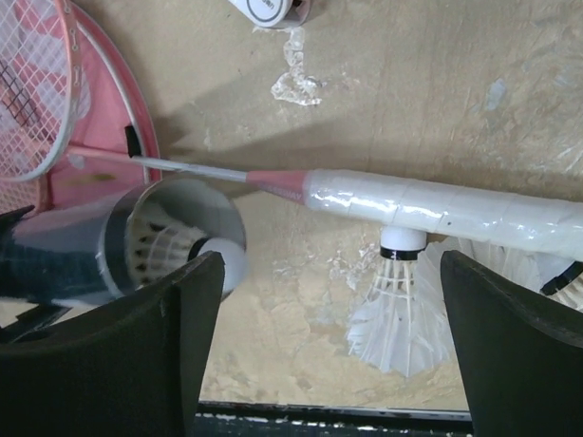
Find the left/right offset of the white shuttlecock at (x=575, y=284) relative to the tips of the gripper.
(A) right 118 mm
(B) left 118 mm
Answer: A
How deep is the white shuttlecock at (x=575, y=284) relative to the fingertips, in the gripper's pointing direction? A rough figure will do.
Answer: 17 mm
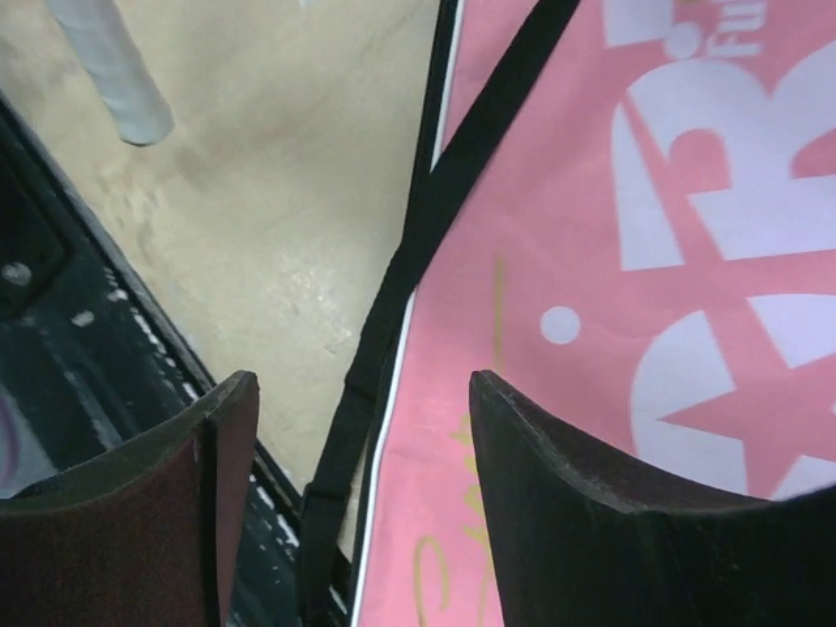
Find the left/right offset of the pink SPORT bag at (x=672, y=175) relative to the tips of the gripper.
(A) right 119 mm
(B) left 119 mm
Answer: A
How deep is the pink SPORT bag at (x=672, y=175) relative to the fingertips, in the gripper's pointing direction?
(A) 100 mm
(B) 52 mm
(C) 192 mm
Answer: A
